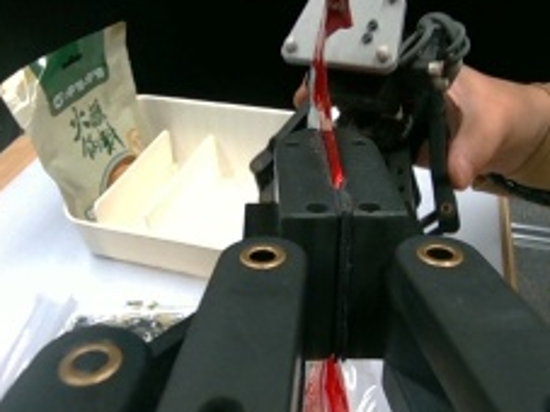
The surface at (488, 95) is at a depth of 298 mm.
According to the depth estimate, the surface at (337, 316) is 90 mm from the camera.
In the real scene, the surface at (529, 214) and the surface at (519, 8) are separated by 865 mm, point to point.
